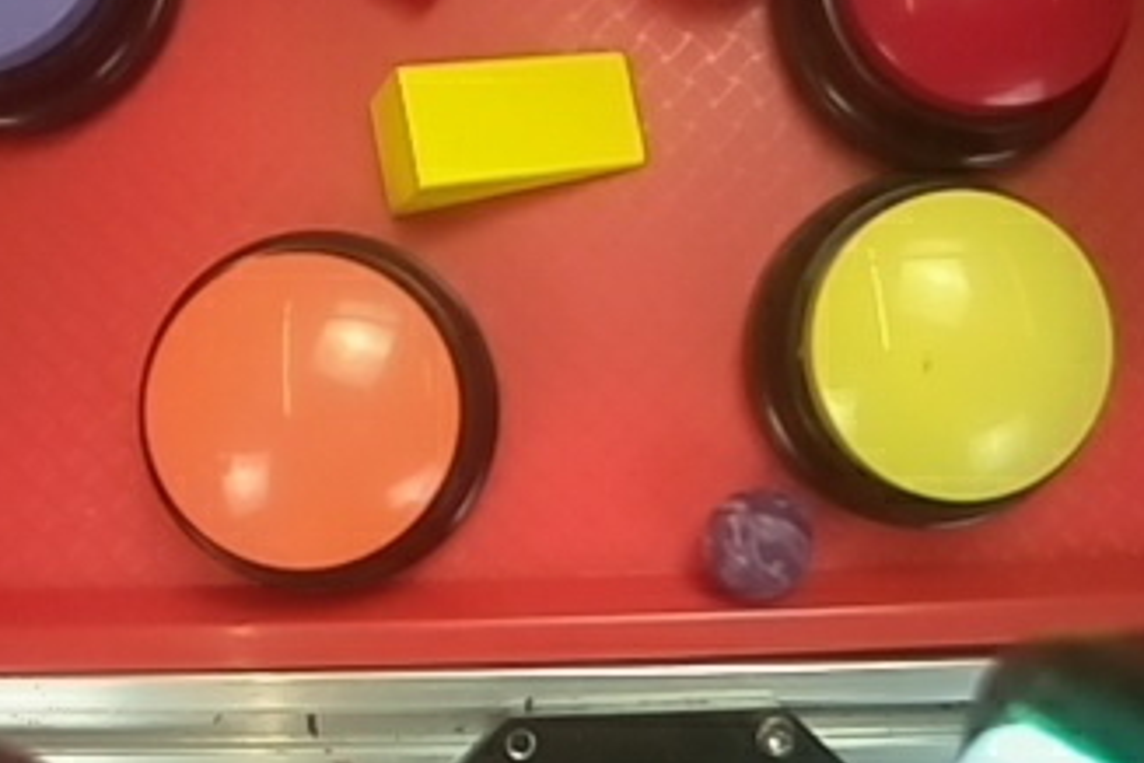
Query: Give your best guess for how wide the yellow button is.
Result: 72mm
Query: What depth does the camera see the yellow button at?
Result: 262mm
